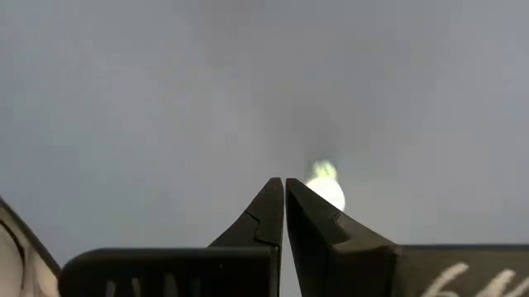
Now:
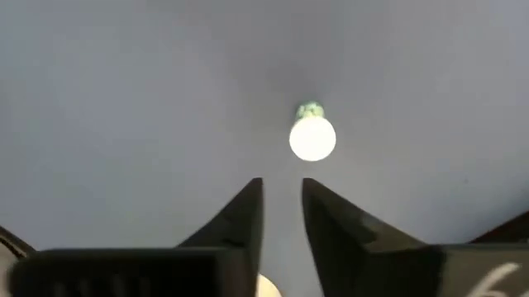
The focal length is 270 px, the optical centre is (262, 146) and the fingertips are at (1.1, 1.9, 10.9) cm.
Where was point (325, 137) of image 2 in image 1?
[335, 195]
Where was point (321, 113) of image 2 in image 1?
[333, 174]
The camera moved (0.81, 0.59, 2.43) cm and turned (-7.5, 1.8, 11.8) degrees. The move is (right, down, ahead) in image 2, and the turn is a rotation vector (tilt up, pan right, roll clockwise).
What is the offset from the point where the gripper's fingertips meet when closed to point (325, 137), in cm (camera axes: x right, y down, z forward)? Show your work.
Same point in image 1: (335, 195)
Lens distortion: small
With the camera's turn undone = (335, 195) rotated by (7.5, -1.8, -11.8) degrees = (330, 144)
Disparity in y = 144 - 137 = 7 px, too small to triangulate
Depth by eye: about 15.4 cm
Right of the camera = (x - centre x) * depth / focal length = (325 - 262) * 15.4 / 270 = 3.6 cm
Down from the camera = (y - centre y) * depth / focal length = (137 - 146) * 15.4 / 270 = -0.5 cm
Offset = (right, down, depth) - fingertips = (3.6, -0.5, 15.4) - (1.1, 1.9, 10.9) = (2.5, -2.4, 4.5) cm
Between the fingers? no
